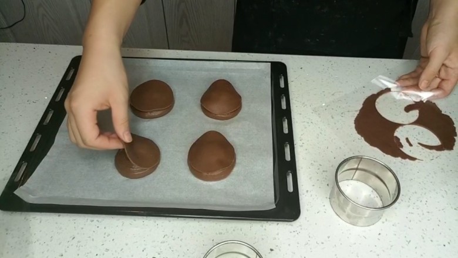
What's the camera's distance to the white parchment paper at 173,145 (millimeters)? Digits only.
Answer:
841
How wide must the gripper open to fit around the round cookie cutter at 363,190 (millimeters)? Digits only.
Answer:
89
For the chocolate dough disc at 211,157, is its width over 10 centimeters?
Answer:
no
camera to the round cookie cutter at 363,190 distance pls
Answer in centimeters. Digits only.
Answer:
77.2
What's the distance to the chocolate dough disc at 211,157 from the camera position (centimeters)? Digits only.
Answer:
79.4
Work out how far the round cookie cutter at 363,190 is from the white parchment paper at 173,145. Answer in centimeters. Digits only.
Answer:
29.0
